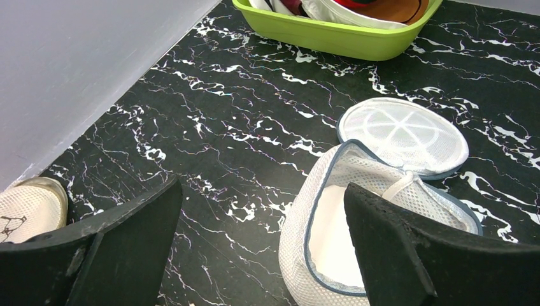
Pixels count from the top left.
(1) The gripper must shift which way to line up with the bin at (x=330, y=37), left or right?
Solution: Right.
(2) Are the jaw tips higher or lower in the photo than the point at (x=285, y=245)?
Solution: Higher.
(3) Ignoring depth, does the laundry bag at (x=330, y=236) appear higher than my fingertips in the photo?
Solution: No.
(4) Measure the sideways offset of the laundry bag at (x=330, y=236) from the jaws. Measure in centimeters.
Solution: Right by 7.4 centimeters.
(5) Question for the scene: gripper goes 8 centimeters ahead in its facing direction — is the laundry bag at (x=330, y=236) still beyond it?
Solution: No.
